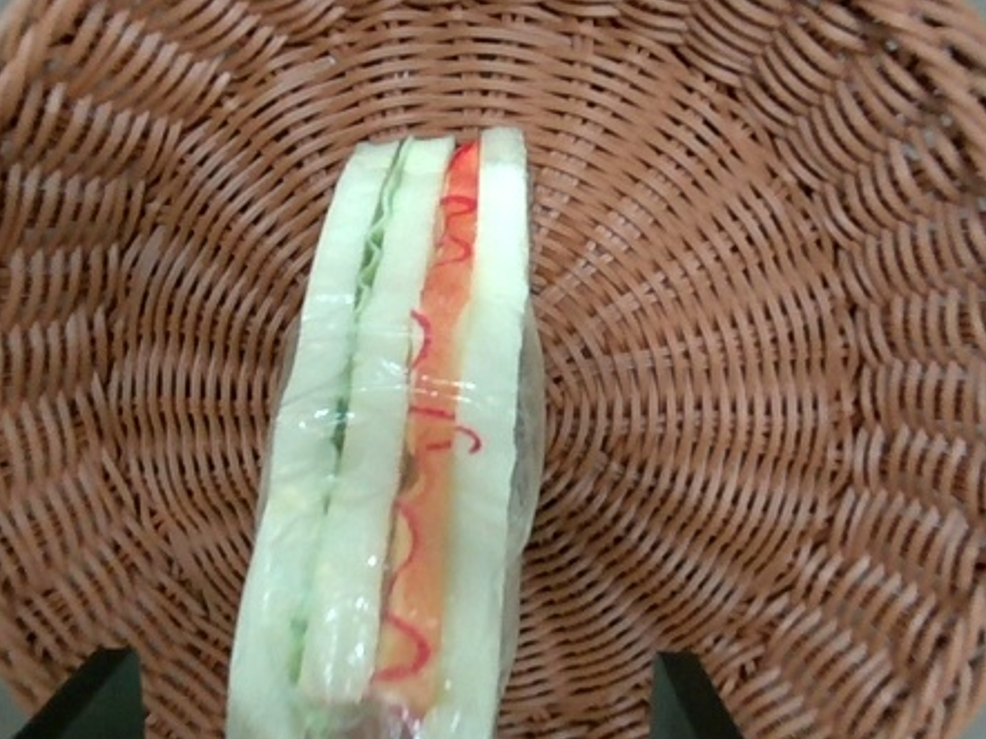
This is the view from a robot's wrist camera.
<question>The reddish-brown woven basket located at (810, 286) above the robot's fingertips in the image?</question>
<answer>yes</answer>
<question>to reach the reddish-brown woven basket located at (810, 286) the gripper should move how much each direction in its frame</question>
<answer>0.108m right / 0.066m up / 0.087m forward</answer>
